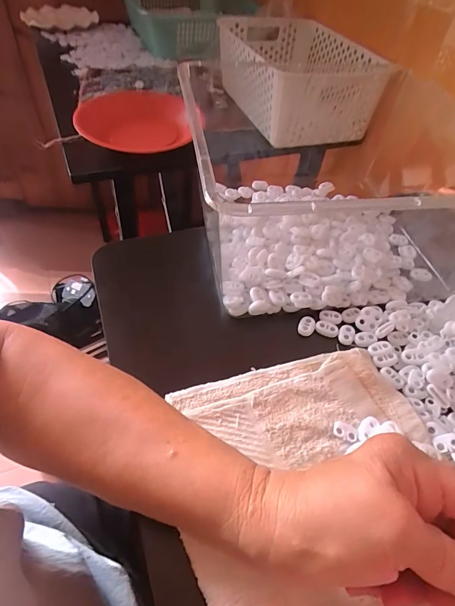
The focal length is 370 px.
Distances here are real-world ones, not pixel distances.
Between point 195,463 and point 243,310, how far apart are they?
0.18 metres

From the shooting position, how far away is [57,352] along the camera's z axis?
0.26 metres

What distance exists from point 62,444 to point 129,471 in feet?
0.17

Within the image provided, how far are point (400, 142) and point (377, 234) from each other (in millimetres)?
387

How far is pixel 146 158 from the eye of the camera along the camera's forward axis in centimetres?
51.0

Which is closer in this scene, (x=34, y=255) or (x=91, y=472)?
(x=91, y=472)

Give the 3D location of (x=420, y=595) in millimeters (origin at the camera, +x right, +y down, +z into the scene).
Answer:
(97, 147, 186)

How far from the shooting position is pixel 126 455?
213 mm

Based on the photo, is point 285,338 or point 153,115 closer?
point 285,338

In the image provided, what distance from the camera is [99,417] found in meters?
0.23

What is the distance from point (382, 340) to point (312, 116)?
1.312ft

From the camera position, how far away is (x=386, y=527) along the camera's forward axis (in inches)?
6.36

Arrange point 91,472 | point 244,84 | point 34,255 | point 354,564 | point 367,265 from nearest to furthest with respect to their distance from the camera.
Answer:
point 354,564
point 91,472
point 367,265
point 244,84
point 34,255

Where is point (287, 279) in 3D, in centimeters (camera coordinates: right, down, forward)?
(6.1, -2.5, 38.0)

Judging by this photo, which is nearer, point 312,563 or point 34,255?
point 312,563

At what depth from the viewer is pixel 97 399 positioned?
236 mm

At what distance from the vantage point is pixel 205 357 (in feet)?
1.24

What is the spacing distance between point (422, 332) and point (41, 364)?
0.33 metres

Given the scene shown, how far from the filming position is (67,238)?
156.6 centimetres

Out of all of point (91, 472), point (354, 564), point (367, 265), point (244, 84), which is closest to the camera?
point (354, 564)

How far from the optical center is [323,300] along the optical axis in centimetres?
37.1

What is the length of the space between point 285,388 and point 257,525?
13.3 cm

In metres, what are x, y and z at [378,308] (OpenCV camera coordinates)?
(0.154, 0.006, 0.377)
